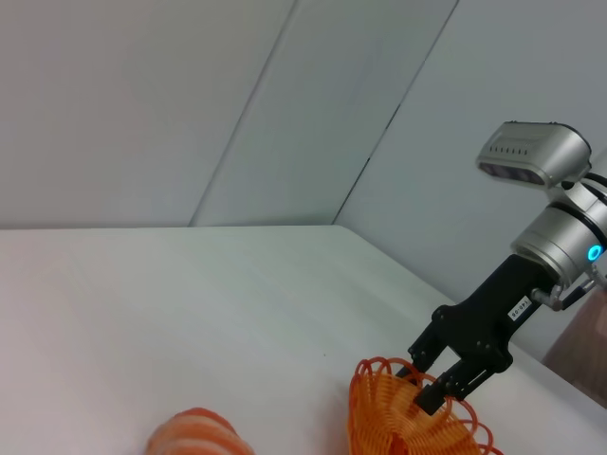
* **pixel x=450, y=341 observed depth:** 0.427 metres
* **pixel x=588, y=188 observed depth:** 0.420 metres
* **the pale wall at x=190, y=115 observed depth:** 0.550 metres
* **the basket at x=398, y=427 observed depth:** 0.415 metres
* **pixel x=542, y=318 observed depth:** 0.844 metres
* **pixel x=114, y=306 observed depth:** 0.441 metres
